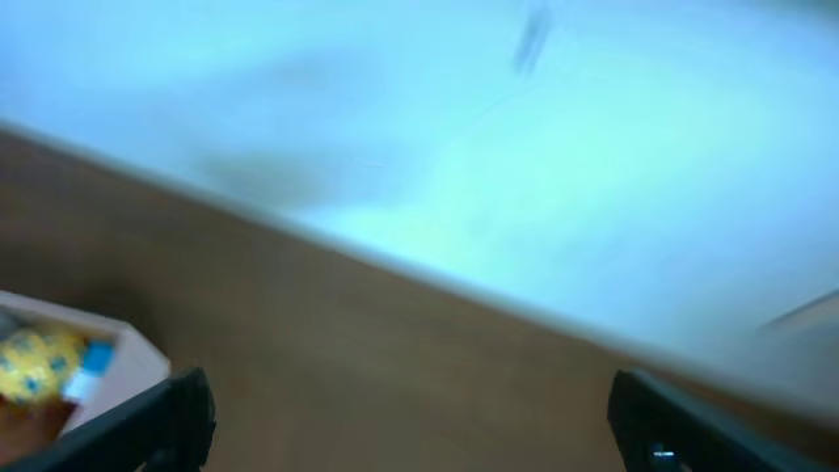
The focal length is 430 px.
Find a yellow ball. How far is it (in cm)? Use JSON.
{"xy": [42, 355], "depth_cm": 38.1}
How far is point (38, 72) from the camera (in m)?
0.496
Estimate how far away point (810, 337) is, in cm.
43.6
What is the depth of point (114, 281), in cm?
50.7
